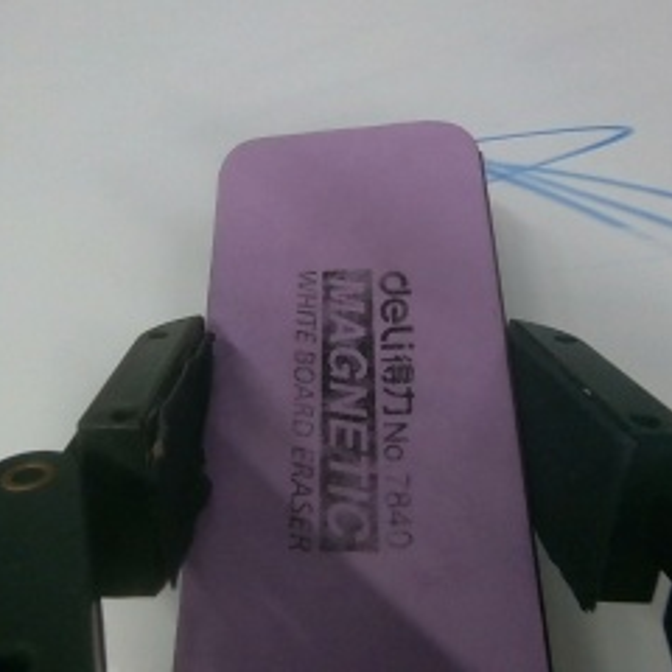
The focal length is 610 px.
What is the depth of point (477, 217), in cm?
9.4
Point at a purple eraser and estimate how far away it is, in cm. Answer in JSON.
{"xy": [362, 569], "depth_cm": 7.8}
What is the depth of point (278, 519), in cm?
8.2
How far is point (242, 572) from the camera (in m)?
0.081
